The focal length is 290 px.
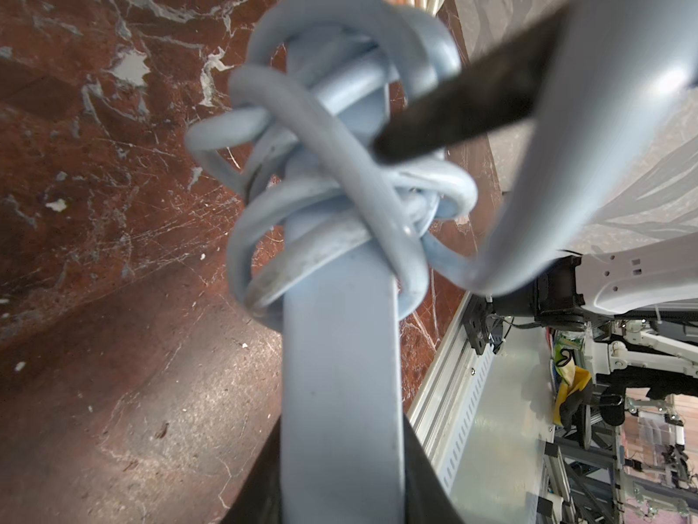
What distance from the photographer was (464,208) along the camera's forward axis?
0.250 ft

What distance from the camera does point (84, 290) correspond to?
0.13 meters

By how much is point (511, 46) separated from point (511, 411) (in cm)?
64.6

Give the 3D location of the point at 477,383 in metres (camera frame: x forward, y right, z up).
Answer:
(0.444, 0.193, -0.170)

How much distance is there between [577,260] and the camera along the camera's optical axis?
1.266 ft

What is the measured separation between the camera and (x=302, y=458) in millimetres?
62

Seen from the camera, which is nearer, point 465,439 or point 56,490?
point 56,490

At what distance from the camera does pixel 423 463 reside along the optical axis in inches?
2.76

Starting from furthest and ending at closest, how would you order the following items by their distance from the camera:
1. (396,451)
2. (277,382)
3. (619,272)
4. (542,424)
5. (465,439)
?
(542,424) > (465,439) > (619,272) > (277,382) > (396,451)

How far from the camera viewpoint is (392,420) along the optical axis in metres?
0.06

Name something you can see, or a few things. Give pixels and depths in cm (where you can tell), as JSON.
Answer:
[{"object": "matching pale blue round cord", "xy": [353, 190]}, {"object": "pale blue plastic power strip", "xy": [342, 363], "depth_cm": 6.4}]

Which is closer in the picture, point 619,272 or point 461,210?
point 461,210

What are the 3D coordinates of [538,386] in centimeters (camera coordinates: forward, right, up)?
(70.1, 44.8, -27.5)

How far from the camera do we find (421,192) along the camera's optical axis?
71 millimetres

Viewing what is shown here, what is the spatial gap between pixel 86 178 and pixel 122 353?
0.08 meters

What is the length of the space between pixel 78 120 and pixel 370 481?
18.6 centimetres

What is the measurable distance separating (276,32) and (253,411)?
19.1 cm

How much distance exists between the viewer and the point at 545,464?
0.70 meters
